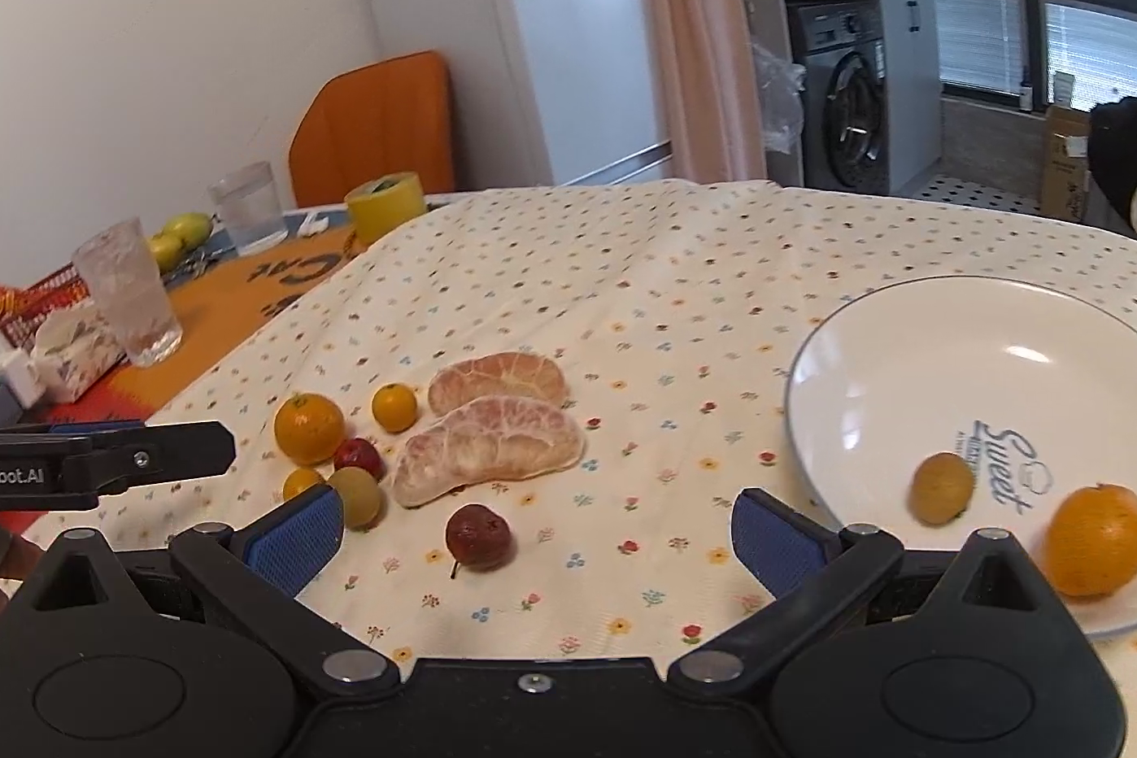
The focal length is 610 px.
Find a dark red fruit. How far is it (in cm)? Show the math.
Pixel: (478, 538)
Edge pixels: (454, 513), (503, 563)
Size in pixels = √((503 - 454)² + (563 - 513)²) = 70 px
Physical size ≈ 2.7 cm
Distance = focal length × physical size / size in pixels = 610 × 2.7 / 70 = 23.5 cm
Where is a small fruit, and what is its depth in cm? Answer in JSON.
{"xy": [361, 497], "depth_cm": 25.5}
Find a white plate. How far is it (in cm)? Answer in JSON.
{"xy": [917, 368], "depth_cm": 24.4}
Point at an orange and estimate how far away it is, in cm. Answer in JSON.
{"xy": [307, 424], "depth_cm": 29.6}
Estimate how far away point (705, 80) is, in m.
1.137
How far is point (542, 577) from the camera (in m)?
0.219
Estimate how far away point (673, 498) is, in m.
0.236
